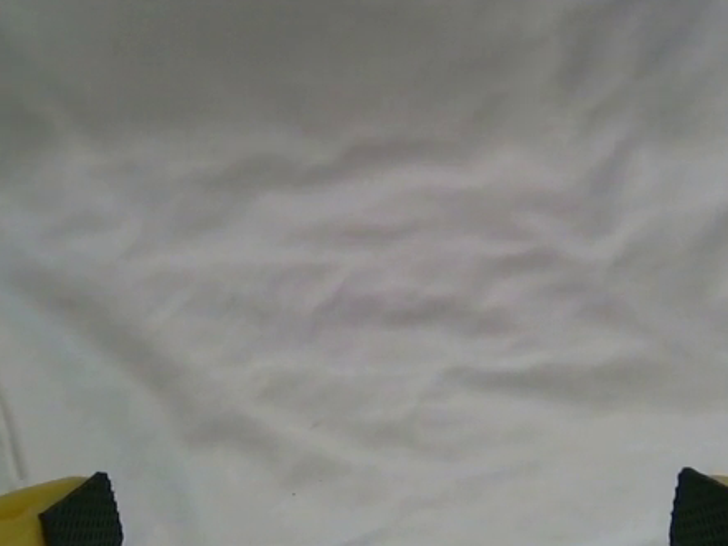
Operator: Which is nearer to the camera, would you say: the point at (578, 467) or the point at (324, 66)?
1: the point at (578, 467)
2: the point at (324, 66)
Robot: 2
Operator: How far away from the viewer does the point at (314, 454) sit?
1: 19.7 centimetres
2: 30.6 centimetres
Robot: 1
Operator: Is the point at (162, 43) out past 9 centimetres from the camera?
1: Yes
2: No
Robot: 1
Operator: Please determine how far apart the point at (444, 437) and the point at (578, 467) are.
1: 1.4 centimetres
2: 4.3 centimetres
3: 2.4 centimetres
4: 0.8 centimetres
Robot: 2
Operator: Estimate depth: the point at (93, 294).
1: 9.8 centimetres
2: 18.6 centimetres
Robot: 2
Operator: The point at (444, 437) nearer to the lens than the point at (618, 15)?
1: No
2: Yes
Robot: 1
